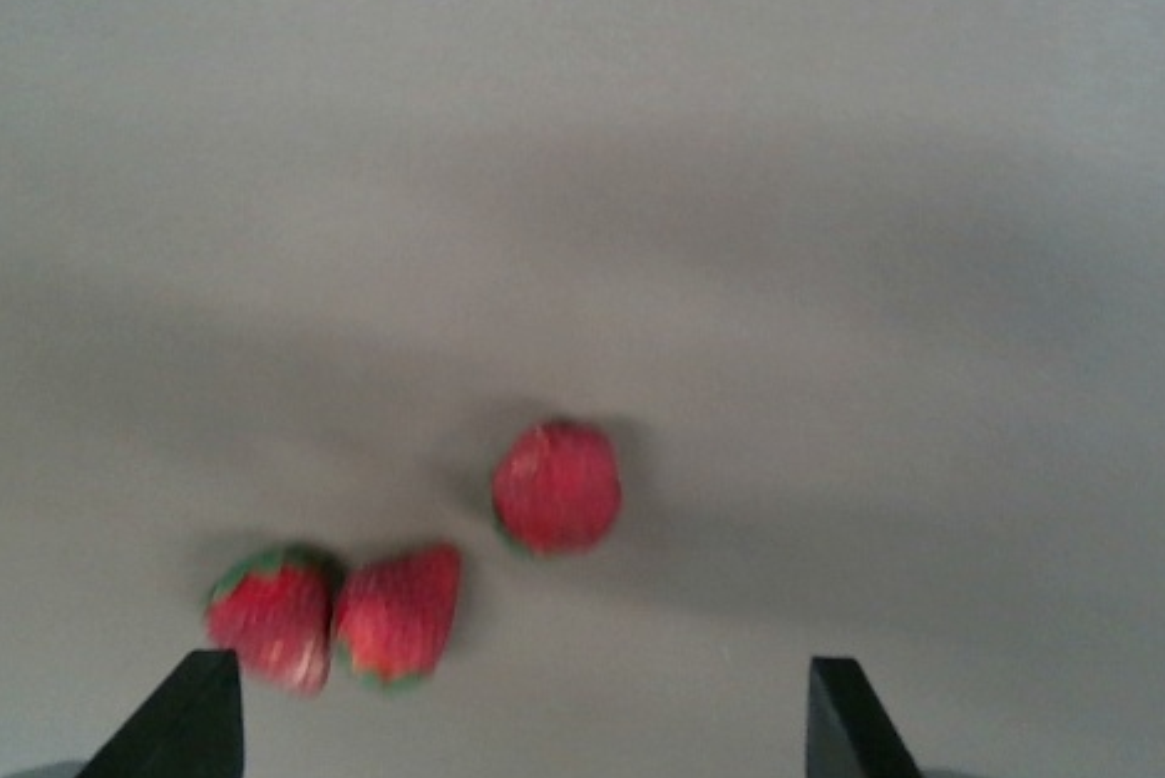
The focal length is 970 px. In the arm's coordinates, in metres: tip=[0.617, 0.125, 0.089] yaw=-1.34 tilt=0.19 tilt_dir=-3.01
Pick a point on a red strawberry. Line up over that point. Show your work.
Red strawberry: at (555, 483)
Going straight down, the gripper lands at: (553, 494)
Gap right in the picture ≈ -0.001 m
Gap up in the picture ≈ 0.002 m
Picture right, in the arm's axes = (cos(yaw), sin(yaw)) = (cos(-1.34), sin(-1.34)) = (0.229, -0.973)
Picture up, in the arm's axes = (-sin(yaw), cos(yaw)) = (0.973, 0.229)
Move = gap right × picture right + gap up × picture up = -0.001 × (0.229, -0.973) + 0.002 × (0.973, 0.229) = (0.002, 0.001) m
New position = tip + move = (0.617, 0.125) + (0.002, 0.001) = (0.619, 0.126) m
Length of the move = √(0.002² + 0.001²) = 0.002 m
Lined up before moving (within 0.02 m)? 0.002 < 0.02, so yes
